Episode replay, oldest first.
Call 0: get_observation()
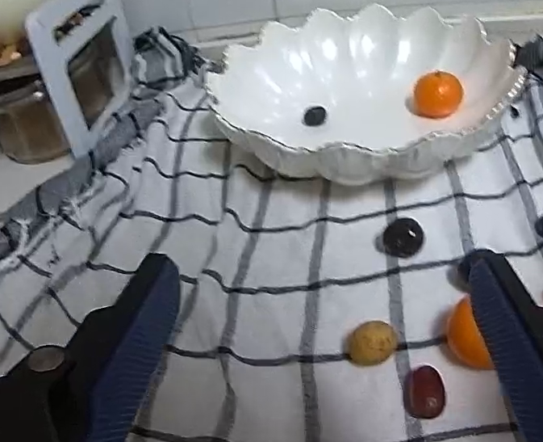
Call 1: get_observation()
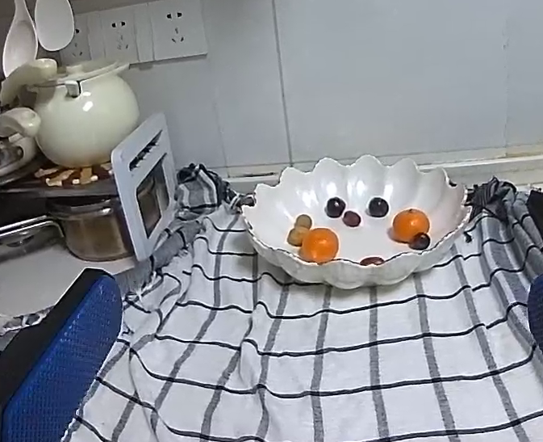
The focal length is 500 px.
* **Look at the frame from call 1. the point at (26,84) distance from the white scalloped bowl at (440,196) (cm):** 57.6
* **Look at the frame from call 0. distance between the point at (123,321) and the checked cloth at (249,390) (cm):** 19.8
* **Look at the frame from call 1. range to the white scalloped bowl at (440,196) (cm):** 63.7
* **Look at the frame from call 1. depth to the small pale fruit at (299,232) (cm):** 63.5
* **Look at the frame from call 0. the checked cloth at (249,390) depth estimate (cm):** 27.4
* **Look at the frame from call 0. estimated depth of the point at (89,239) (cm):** 39.1
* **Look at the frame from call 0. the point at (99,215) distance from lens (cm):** 41.2
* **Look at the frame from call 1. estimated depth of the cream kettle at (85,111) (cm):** 60.3
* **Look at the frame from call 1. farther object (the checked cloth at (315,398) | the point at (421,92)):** point at (421,92)
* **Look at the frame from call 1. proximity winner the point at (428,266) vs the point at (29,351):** point at (29,351)
